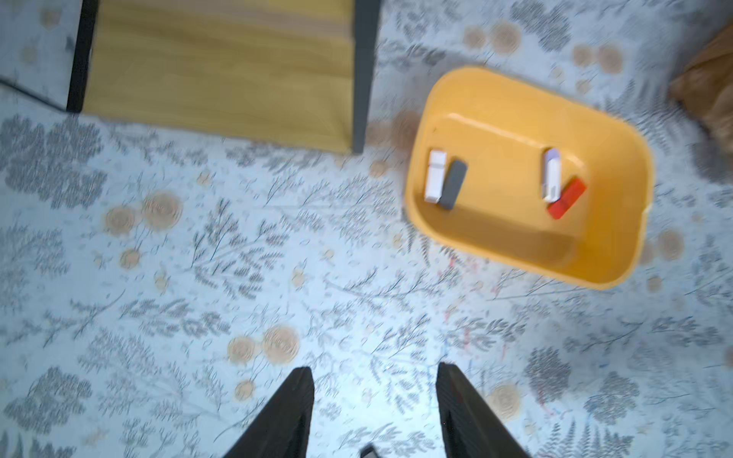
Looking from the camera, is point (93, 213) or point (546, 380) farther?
point (546, 380)

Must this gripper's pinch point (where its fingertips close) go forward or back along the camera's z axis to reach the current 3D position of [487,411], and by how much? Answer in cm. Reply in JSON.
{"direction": "back", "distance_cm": 2.6}

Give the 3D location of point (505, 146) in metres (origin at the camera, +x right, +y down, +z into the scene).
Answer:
(0.162, -0.091, 0.306)

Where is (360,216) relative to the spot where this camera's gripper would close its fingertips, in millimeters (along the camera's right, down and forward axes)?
(-10, -64, 192)

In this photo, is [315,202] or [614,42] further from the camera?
[614,42]

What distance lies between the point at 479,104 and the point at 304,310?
285 millimetres

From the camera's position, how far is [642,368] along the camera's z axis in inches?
12.70

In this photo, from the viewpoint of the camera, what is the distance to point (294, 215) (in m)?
0.279

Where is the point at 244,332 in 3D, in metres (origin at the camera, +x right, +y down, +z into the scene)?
(-0.130, 0.102, 0.269)

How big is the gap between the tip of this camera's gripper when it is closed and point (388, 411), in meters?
0.235

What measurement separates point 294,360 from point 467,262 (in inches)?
8.55

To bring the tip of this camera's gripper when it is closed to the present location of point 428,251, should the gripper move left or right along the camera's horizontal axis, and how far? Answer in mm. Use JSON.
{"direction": "right", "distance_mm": 68}

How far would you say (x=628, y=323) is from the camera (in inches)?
12.68

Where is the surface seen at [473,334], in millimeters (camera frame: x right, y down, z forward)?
(121, 114, 298)

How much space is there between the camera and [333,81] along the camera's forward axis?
0.278 m

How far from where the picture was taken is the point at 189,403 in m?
0.260

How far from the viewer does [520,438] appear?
0.987 feet

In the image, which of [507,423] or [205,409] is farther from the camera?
[507,423]

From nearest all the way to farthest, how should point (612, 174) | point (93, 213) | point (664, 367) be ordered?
point (93, 213) → point (612, 174) → point (664, 367)

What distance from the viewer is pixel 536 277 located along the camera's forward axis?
1.016 feet

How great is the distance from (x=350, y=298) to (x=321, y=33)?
271 millimetres

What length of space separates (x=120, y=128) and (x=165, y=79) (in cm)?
6.6

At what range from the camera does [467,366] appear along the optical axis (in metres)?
0.297

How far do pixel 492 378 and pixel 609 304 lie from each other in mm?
173

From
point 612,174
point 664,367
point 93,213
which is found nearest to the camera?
point 93,213

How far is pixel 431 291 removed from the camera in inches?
11.60

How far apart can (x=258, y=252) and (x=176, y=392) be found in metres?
0.153
